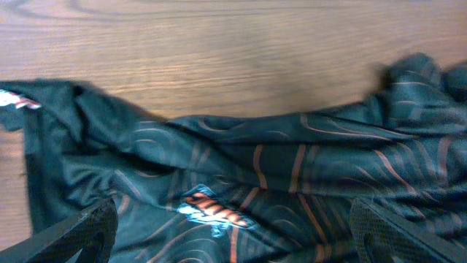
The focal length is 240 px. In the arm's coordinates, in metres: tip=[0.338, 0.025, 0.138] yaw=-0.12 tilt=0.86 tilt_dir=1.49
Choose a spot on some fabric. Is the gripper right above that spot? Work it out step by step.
Fabric: pixel (232, 188)
Where the gripper would land: (237, 229)
Gap right in the image ≈ -0.005 m
Gap up in the image ≈ 0.039 m
Image right, in the arm's axes = (cos(yaw), sin(yaw)) = (cos(-0.12), sin(-0.12)) = (0.993, -0.120)
Image up, in the arm's axes = (-sin(yaw), cos(yaw)) = (0.120, 0.993)
Move = gap right × image right + gap up × image up = -0.005 × (0.993, -0.120) + 0.039 × (0.120, 0.993) = (0.000, 0.039) m
Target = tip + move = (0.338, 0.025) + (0.000, 0.039) = (0.338, 0.064) m
Distance to move = √(0.000² + 0.039²) = 0.039 m
Lined up (within 0.02 m)? 0.039 ≥ 0.02, so no
